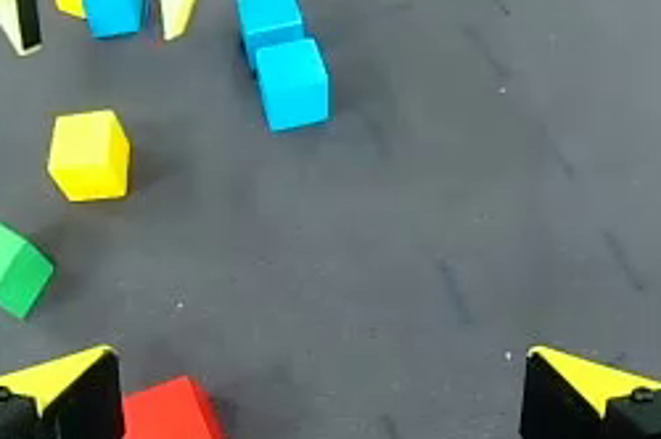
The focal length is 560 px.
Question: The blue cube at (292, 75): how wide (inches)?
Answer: approximately 1.2 in

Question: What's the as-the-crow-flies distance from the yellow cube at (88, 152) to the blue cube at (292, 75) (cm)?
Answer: approximately 10.0 cm

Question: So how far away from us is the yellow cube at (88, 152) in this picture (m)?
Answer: approximately 0.231 m

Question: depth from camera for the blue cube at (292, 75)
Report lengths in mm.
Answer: approximately 257 mm

